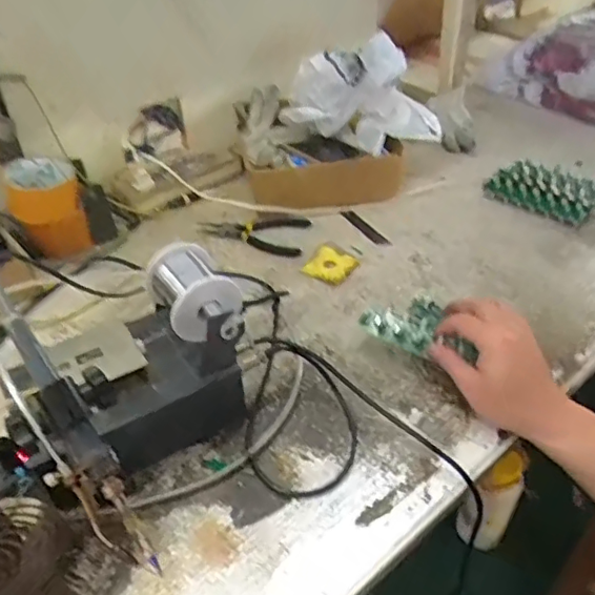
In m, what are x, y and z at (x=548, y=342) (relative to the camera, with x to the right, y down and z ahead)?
(0.246, 0.044, 0.572)

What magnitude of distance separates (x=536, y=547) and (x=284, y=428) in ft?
2.545

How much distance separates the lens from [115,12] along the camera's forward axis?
782mm

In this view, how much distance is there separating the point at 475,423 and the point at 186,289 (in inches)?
10.99

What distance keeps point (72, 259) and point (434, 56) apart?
0.727 metres

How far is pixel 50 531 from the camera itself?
0.405 meters

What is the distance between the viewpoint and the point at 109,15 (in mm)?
786

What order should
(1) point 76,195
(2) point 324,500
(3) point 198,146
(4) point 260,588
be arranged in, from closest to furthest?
(4) point 260,588
(2) point 324,500
(1) point 76,195
(3) point 198,146

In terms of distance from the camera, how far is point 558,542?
105.3cm

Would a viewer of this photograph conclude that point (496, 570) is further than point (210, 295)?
Yes

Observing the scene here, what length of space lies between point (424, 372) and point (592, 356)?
166mm

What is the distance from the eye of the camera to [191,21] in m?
0.789

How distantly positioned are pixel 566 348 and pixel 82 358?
0.451 meters

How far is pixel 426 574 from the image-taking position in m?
1.116

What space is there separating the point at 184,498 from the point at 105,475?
12.6 centimetres

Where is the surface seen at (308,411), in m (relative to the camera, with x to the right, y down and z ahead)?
(0.010, 0.106, 0.544)

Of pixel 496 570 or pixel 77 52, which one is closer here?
pixel 77 52

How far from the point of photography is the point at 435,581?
3.641 ft

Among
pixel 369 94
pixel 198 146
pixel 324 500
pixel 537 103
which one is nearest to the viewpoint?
pixel 324 500

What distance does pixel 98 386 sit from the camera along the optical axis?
1.284 ft

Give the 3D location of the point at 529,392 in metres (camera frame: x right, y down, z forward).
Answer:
(0.196, 0.080, 0.493)

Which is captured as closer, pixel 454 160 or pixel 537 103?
pixel 454 160

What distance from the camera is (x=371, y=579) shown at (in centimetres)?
43.4
